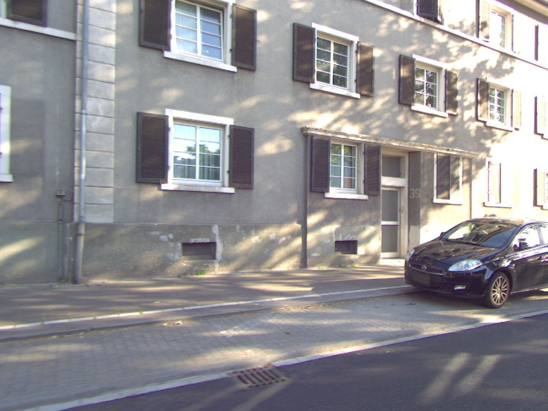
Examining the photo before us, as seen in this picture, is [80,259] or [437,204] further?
[437,204]

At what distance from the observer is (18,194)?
795cm

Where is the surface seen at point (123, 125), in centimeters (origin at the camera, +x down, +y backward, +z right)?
(-161, -863, -314)

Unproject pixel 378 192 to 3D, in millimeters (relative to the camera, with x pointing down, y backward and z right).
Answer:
(-390, -12158, 3245)

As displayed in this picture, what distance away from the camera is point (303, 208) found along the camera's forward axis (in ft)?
34.6

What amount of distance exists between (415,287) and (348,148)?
17.6ft

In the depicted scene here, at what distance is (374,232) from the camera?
37.9ft

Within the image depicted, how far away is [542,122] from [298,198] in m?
12.3

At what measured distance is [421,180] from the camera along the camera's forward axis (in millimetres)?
12503

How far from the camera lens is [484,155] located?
14161mm

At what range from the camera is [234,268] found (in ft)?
31.3

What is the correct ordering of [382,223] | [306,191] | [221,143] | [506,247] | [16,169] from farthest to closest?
[382,223] → [306,191] → [221,143] → [16,169] → [506,247]

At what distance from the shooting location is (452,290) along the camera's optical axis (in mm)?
6535

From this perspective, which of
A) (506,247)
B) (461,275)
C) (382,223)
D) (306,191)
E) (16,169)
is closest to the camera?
(461,275)

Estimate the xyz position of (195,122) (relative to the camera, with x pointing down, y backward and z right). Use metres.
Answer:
(-1.86, -9.49, -1.80)

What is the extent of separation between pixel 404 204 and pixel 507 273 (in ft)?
19.8

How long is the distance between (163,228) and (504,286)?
6.87m

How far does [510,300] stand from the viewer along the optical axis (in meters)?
6.88

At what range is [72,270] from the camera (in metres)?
8.07

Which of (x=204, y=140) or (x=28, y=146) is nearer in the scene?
(x=28, y=146)

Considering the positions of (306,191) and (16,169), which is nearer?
(16,169)

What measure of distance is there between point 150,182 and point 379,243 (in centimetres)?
722

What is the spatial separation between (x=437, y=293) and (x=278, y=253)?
411 cm
